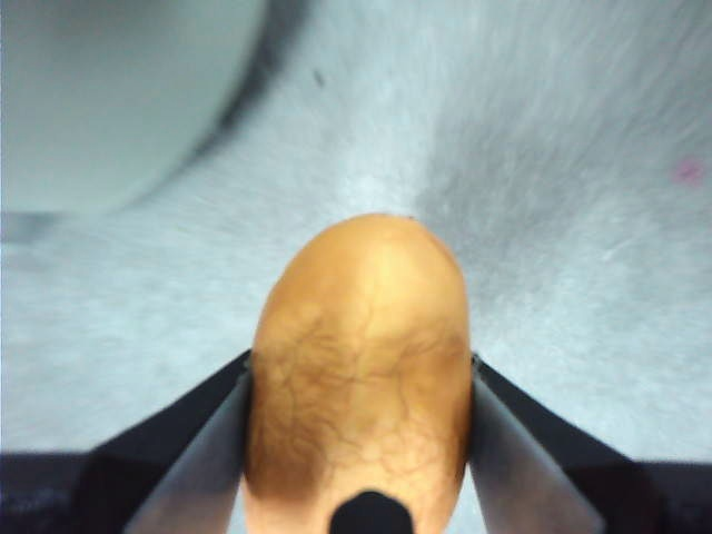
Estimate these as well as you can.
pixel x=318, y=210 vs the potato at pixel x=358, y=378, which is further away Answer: Pixel x=318, y=210.
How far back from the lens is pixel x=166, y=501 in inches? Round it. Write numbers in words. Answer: Three inches.
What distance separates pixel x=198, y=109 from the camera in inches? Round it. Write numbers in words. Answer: Eight inches.
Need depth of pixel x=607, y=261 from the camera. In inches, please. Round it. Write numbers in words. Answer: Nine inches.
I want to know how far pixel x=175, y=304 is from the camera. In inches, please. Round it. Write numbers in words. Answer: Ten inches.
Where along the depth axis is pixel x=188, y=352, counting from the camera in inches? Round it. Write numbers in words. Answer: Ten inches.
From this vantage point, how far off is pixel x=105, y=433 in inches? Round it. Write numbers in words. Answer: Eleven inches.
